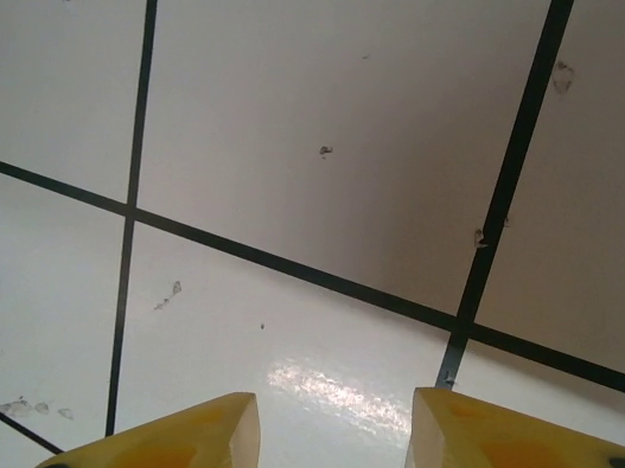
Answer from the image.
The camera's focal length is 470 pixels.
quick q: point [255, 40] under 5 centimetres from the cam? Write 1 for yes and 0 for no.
0
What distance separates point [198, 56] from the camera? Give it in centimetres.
12.3 centimetres
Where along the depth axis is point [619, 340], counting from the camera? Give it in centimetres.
9.3 centimetres
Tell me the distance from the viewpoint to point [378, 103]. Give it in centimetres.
10.6 centimetres
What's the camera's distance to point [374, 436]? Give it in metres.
0.119 metres
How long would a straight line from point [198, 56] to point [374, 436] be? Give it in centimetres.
10.9 centimetres
